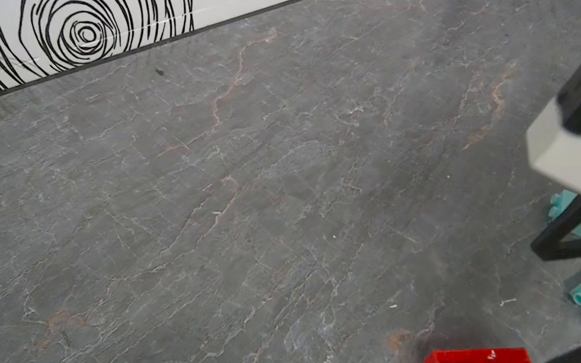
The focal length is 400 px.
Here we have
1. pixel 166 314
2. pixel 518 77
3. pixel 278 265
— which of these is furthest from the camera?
pixel 518 77

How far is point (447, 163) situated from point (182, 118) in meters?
0.282

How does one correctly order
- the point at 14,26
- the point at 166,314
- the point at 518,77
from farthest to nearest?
the point at 518,77
the point at 14,26
the point at 166,314

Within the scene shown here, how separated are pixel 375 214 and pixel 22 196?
32.6cm

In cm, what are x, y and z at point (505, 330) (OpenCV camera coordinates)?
(16.2, 10.6, 31.2)

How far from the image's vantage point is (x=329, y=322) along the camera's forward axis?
0.994 ft

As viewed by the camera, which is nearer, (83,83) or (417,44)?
(83,83)

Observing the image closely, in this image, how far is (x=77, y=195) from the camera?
1.172 feet

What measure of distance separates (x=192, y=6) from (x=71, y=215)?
0.342 meters

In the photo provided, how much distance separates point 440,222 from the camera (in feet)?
1.211

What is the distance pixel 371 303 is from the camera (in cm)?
31.6

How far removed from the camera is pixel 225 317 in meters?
0.298

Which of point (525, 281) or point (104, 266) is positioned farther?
point (525, 281)

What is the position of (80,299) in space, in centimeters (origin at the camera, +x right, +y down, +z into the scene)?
(-16.4, 8.7, 29.7)

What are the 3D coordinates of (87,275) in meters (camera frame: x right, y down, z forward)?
(-0.166, 0.072, 0.309)

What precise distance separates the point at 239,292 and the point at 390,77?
0.319 m

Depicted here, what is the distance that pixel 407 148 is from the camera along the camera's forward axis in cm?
42.5

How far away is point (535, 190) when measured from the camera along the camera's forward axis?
401mm

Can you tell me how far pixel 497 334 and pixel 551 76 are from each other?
13.99 inches

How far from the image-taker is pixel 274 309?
305 millimetres

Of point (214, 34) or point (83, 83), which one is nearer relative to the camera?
point (83, 83)

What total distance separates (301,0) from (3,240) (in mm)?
511

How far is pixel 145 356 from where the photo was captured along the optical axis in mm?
275
